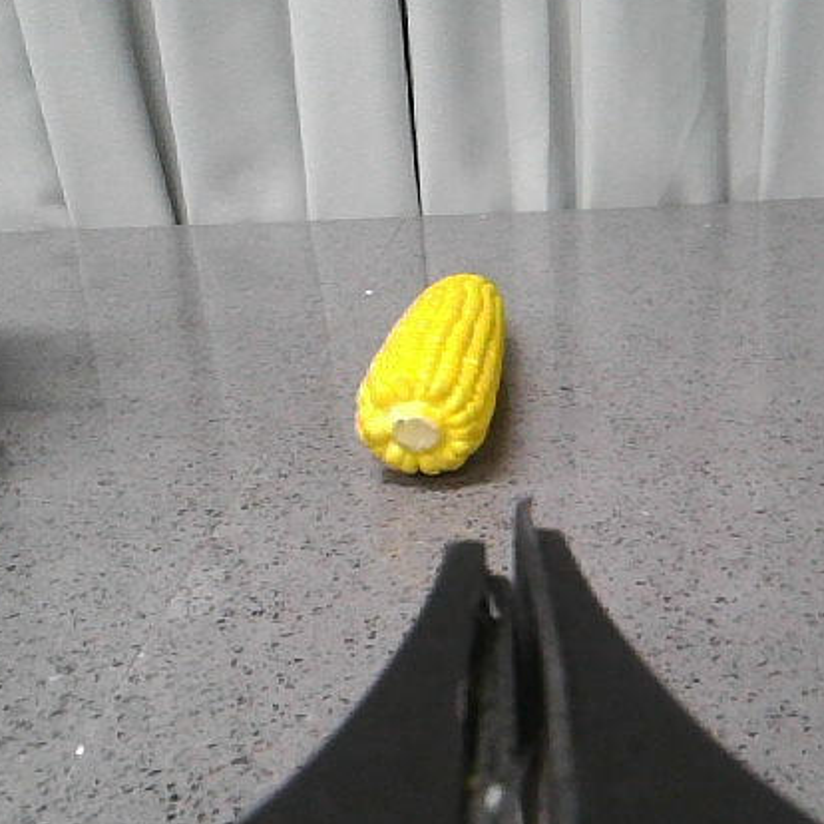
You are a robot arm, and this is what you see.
To line the gripper up with the corn, it needs to move 27 mm to the left.
The corn appears at a camera distance of 351 mm.
